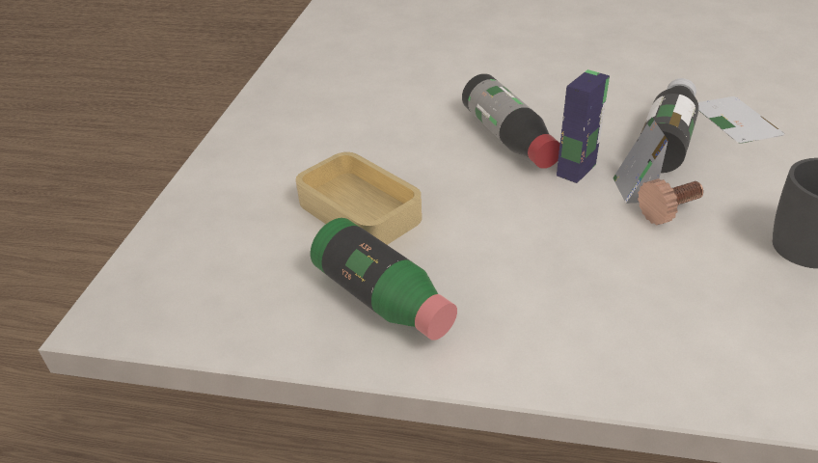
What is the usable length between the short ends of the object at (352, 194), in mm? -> 99
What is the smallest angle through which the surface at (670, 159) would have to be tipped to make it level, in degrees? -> 90
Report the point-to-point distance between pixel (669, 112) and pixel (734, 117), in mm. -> 122
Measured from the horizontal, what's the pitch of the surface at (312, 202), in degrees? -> 90
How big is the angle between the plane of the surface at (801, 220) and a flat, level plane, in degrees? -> 88
